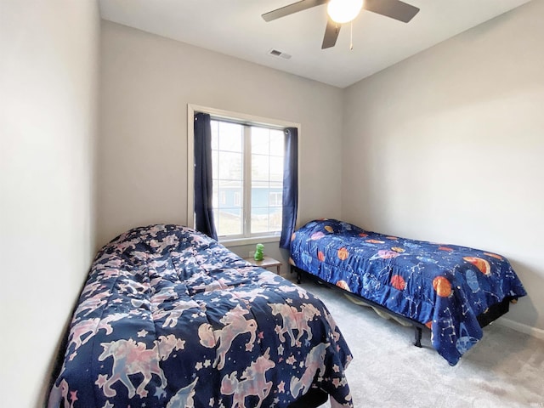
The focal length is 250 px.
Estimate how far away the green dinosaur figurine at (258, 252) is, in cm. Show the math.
Opposite edges: (259, 243), (258, 261)
Physical size ≈ 21.7 cm
Apparent size = √((259 - 258)² + (261 - 243)²) = 18 px
Depth = focal length × physical size / apparent size = 250 × 21.7 / 18 = 301.4 cm
